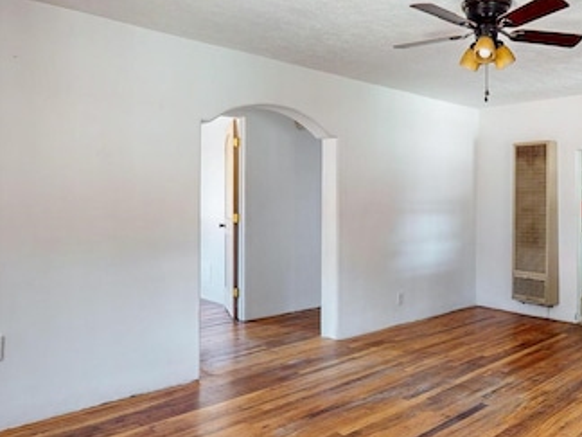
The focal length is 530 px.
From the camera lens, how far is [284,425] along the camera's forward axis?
318 cm

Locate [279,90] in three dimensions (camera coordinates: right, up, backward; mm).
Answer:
(-71, 1044, -4403)

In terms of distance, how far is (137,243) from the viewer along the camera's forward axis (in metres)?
3.79

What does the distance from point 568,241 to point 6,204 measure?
4.84 m

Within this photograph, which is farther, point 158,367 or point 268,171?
point 268,171

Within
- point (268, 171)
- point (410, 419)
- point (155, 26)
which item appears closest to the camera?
point (410, 419)

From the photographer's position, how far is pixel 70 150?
11.6 feet

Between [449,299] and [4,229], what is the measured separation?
431cm

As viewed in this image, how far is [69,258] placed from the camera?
3549mm

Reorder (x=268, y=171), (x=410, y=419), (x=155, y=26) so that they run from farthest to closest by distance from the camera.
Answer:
1. (x=268, y=171)
2. (x=155, y=26)
3. (x=410, y=419)

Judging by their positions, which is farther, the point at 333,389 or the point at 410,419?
the point at 333,389

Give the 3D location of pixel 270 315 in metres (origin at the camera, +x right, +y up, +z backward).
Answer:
(-0.18, -1.05, -6.04)

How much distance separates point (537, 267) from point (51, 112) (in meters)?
4.58

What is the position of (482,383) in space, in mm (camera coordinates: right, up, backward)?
(1352, -1167, -3621)

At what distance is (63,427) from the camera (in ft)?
11.1

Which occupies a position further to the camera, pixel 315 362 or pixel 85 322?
pixel 315 362

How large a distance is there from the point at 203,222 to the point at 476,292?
11.4 feet

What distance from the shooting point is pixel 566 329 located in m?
4.94

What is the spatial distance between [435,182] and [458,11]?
290 centimetres

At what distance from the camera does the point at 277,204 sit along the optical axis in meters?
6.07

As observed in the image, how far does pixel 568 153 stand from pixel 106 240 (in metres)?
4.36

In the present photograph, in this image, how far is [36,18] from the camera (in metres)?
3.42

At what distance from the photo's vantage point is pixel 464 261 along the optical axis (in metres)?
6.05
